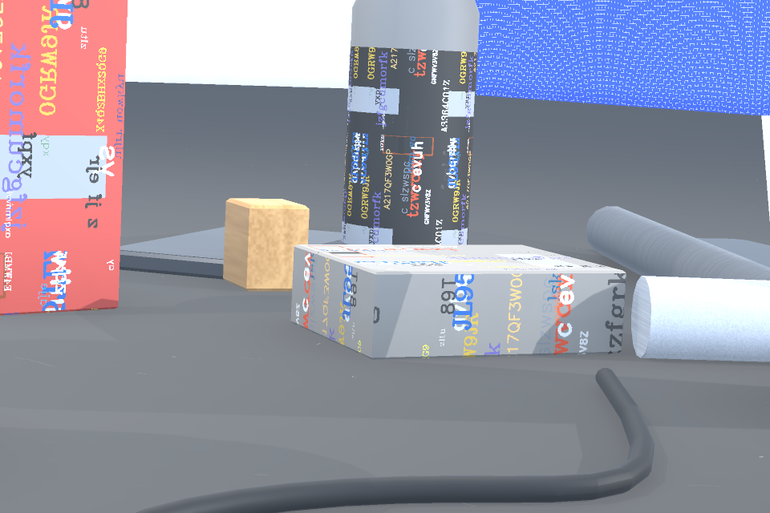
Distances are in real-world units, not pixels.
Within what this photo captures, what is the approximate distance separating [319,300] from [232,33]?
3.821 m

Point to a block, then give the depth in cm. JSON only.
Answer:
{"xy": [262, 242], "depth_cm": 69.1}

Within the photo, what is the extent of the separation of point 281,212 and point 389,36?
8.7 cm

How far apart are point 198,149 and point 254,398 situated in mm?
1149

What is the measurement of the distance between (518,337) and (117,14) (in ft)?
0.594

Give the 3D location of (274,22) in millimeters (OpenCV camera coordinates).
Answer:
(-275, -585, 4432)

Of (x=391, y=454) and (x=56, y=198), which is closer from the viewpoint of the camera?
(x=391, y=454)

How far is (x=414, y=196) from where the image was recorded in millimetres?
724

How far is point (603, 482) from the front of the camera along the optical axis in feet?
1.270

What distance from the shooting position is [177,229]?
911 millimetres

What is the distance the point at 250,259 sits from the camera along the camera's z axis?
2.264 ft

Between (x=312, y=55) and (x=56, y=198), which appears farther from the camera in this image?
(x=312, y=55)

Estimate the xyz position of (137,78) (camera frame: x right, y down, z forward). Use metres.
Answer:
(-0.585, -0.420, 4.199)

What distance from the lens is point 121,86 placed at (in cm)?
62.2

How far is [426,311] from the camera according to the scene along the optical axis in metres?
0.556

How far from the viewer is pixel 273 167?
1.415 m

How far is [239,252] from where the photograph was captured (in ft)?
2.293

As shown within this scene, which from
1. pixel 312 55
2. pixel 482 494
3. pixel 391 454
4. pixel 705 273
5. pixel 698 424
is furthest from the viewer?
pixel 312 55
